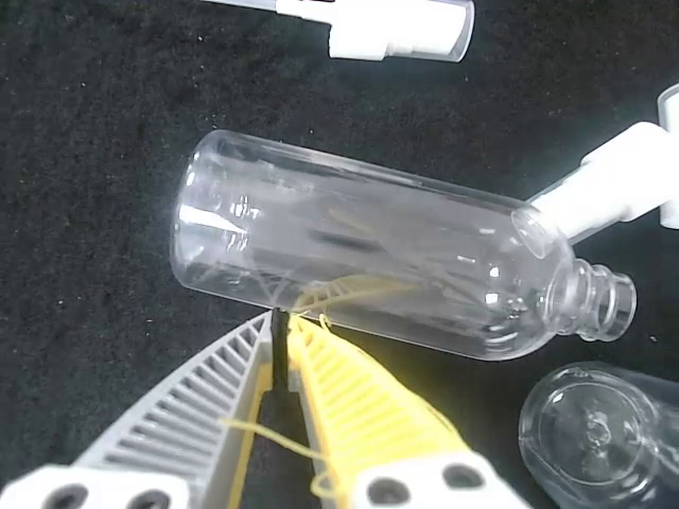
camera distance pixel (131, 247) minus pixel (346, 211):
3 cm
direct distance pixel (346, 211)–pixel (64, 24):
13 cm
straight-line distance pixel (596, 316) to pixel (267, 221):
9 cm
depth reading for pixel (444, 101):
17 cm
